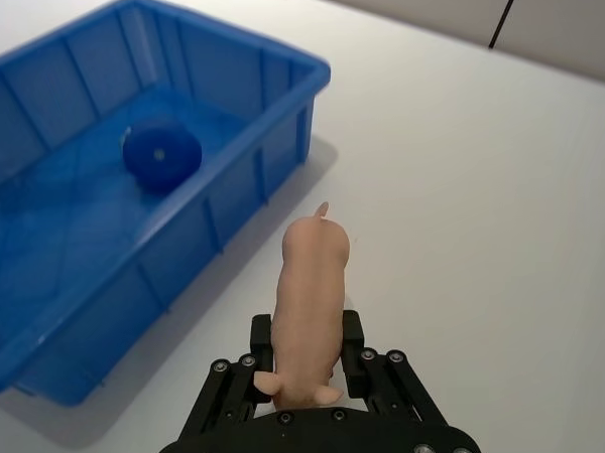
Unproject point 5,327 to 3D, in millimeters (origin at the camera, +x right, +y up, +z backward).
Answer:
(-159, -54, -207)

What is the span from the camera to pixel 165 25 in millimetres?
291

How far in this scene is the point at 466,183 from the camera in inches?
11.44

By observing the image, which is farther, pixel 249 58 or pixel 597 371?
pixel 249 58

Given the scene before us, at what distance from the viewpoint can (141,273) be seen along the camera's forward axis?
18.0 centimetres

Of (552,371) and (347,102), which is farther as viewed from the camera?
(347,102)

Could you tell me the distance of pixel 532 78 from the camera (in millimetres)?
379

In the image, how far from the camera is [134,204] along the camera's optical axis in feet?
0.860

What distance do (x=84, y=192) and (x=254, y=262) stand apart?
13.0 cm

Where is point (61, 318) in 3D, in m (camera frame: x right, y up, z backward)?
(-0.088, -0.034, -0.142)

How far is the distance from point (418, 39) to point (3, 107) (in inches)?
14.65

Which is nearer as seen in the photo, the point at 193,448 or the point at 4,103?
the point at 193,448

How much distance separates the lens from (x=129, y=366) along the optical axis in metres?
0.200

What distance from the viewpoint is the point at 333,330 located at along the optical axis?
0.513ft

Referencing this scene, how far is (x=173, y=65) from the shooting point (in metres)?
0.318

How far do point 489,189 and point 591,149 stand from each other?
0.107 meters

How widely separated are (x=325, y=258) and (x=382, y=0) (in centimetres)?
39.0
